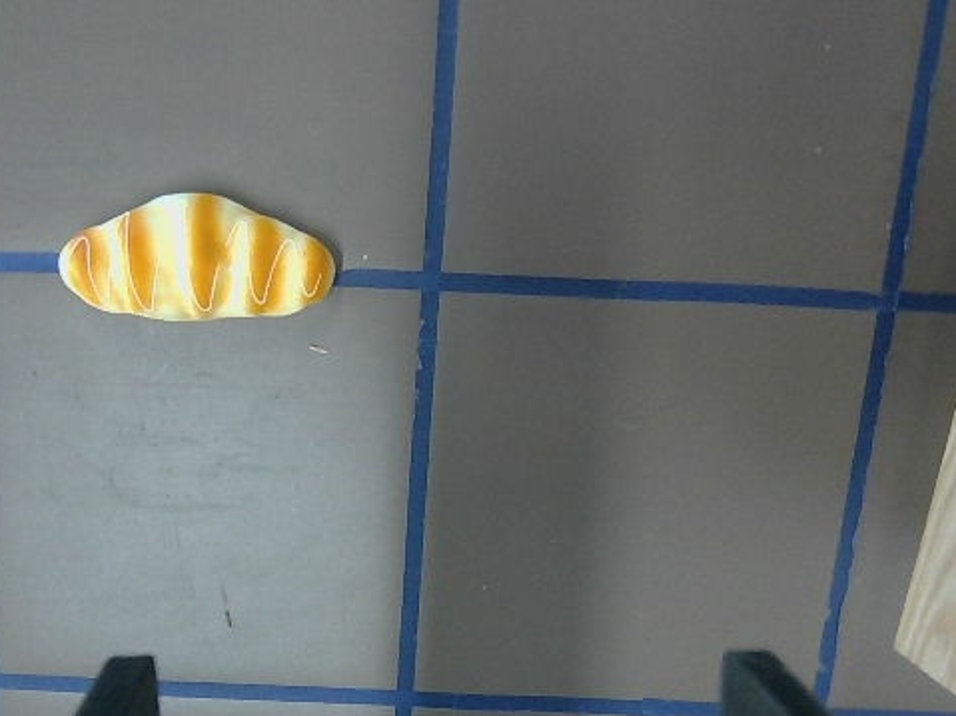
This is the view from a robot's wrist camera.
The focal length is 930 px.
the roll real width (inches) ... 2.5
the roll major axis length (inches) ... 5.3
the roll depth from viewpoint (inches) ... 18.1
